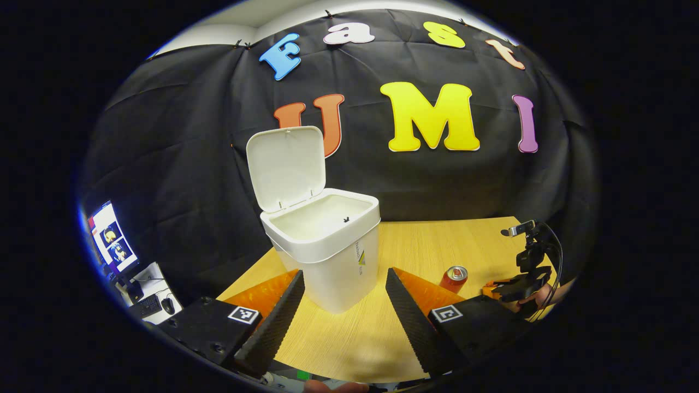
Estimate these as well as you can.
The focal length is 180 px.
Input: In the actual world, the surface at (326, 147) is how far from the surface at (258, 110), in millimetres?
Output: The distance is about 422 mm.
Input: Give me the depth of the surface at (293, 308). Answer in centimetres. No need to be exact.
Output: I'd say 10 cm.
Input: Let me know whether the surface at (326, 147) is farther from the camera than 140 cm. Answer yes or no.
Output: no
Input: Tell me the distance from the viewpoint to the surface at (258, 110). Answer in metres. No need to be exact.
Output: 0.64 m or so.
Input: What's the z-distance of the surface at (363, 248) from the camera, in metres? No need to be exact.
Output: Approximately 0.32 m.
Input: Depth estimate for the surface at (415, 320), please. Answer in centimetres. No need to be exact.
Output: That's 7 cm.
